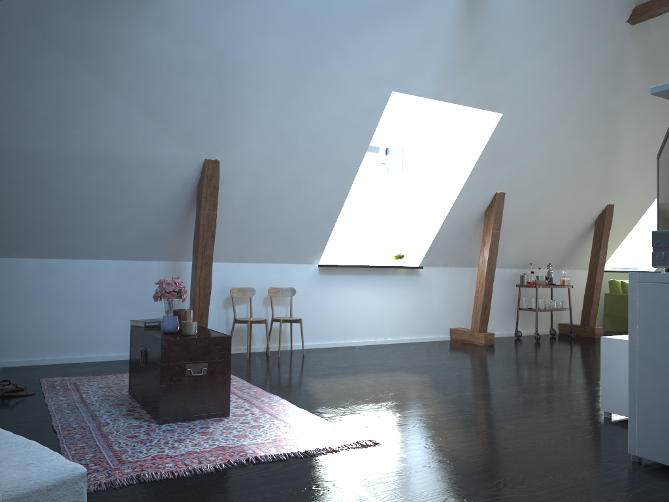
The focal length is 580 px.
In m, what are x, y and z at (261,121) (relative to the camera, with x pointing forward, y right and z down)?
(5.13, -0.65, -1.15)

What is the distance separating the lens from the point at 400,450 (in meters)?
2.93

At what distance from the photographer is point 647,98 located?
22.6ft

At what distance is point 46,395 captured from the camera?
3973 mm

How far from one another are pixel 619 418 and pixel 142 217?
13.7ft

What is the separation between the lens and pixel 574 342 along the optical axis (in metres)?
7.59

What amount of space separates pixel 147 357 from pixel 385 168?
1001cm

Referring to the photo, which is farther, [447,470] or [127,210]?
[127,210]

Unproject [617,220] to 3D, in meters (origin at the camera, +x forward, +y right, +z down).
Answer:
(8.38, 4.10, -0.44)

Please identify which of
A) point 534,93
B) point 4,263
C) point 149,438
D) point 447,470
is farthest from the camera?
point 534,93

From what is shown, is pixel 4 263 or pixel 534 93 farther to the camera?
pixel 534 93

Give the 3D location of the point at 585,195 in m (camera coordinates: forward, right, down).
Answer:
(7.68, 3.33, -0.73)

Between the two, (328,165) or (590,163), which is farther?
(590,163)

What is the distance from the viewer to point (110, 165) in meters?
4.87

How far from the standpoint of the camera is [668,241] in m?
2.82

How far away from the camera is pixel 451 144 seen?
6.86 meters

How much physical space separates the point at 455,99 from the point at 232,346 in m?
3.41

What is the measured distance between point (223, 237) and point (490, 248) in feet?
10.7

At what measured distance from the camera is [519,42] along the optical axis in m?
5.64

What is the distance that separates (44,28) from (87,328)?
8.74 ft

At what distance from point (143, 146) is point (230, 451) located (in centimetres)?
296

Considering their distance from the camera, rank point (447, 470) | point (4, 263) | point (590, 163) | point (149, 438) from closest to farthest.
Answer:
point (447, 470), point (149, 438), point (4, 263), point (590, 163)

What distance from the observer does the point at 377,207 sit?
23573 millimetres
